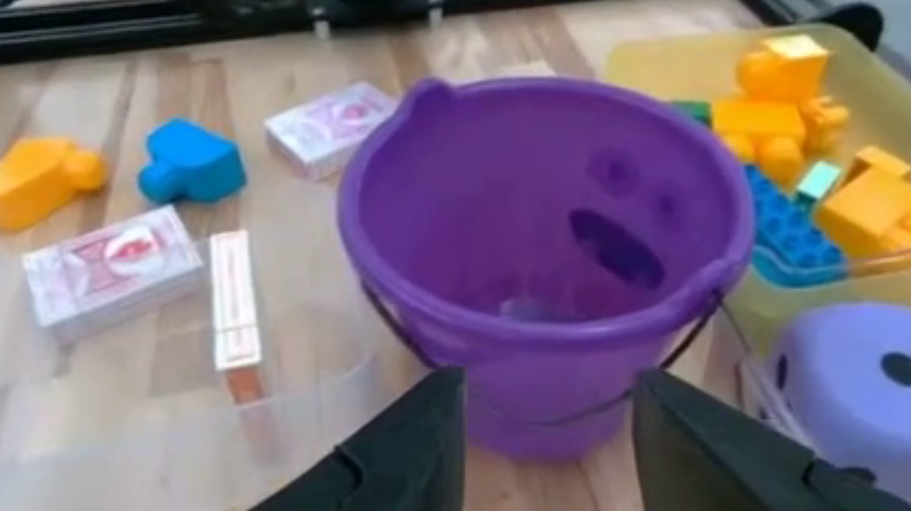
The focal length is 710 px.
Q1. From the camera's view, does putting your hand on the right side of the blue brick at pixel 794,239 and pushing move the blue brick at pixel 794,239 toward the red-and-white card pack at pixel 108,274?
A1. yes

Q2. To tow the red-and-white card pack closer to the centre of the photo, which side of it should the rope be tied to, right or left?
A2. right

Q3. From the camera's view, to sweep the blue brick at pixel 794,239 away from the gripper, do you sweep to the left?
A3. no

